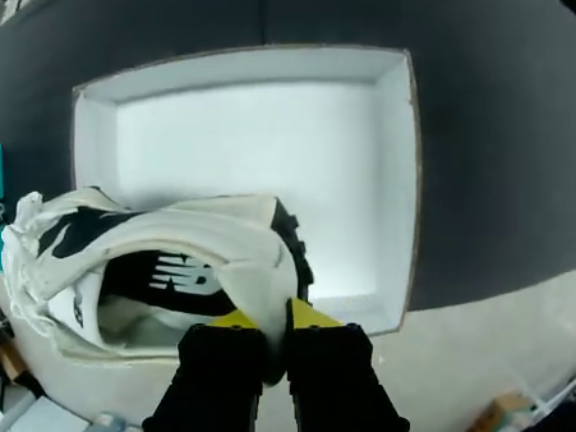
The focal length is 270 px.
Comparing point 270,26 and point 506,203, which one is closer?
point 270,26

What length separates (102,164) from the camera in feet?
0.984

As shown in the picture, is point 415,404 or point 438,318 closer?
point 438,318

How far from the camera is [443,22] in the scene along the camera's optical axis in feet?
0.935

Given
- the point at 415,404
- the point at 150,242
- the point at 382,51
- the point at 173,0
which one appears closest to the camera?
the point at 150,242

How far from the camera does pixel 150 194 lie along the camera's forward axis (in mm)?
344

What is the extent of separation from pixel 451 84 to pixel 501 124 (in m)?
0.114

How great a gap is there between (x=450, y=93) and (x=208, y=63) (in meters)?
0.326

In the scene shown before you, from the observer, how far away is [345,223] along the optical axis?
34.3cm

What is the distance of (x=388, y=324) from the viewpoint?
0.278 m

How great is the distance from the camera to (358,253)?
0.351m

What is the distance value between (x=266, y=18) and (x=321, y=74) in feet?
0.392

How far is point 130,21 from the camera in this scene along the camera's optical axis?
0.954ft

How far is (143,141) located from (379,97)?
32.7cm

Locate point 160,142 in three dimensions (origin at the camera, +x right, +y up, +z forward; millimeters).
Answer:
(-175, 99, 331)

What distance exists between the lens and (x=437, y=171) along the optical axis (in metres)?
0.332

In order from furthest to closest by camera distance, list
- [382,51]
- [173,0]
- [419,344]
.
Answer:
[419,344] > [173,0] > [382,51]

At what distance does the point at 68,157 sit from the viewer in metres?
0.335

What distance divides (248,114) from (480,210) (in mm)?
371

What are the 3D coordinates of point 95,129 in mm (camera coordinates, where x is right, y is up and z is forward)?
(-253, 109, 274)

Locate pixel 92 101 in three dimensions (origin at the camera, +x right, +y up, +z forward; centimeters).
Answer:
(-24.9, 14.2, 25.5)

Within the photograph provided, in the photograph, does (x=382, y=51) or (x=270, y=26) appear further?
(x=270, y=26)

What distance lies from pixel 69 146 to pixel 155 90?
199 millimetres
